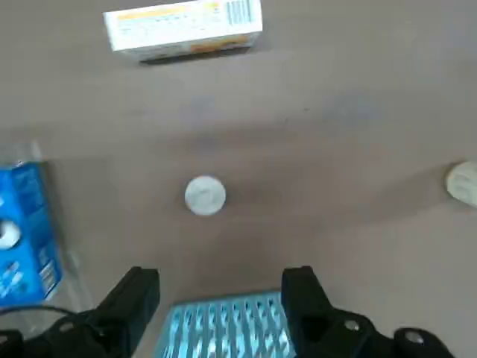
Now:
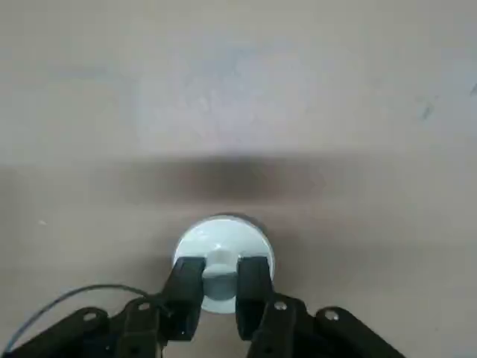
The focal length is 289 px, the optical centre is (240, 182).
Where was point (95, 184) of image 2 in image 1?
[145, 161]
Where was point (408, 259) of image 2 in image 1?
[285, 184]
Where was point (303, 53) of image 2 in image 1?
[231, 99]
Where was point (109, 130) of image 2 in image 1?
[150, 137]
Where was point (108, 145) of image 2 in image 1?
[150, 144]
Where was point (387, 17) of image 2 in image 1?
[266, 82]
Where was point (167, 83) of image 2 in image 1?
[174, 115]
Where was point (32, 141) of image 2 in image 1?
[116, 144]
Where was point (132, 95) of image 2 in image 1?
[159, 122]
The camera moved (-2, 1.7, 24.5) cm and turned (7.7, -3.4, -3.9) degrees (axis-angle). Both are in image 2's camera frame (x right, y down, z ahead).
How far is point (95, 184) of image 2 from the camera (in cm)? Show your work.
Match in image 1: (145, 161)
Lens distortion: small
Without the rotation = (145, 161) rotated by (-7.7, 3.4, 3.9) degrees = (164, 194)
Parallax in x = 164 − 95 = 69 px
Pixels from centre = 164 − 240 = -76 px
Depth = (focal length × move right − pixels from centre × move ahead) / parallax = (289 × (-2) − (-76) × 24.5) / 69 = (-578 − (-1862)) / 69 = 1284 / 69 = 18.6 cm
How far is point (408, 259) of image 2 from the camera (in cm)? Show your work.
Match in image 1: (285, 184)
Lens distortion: small
Without the rotation = (285, 184) rotated by (-7.7, 3.4, 3.9) degrees = (302, 227)
Parallax in x = 302 − 408 = -106 px
Pixels from centre = 302 − 240 = 62 px
Depth = (focal length × move right − pixels from centre × move ahead) / parallax = (289 × (-2) − 62 × 24.5) / (-106) = (-578 − 1519) / (-106) = -2097 / (-106) = 19.8 cm
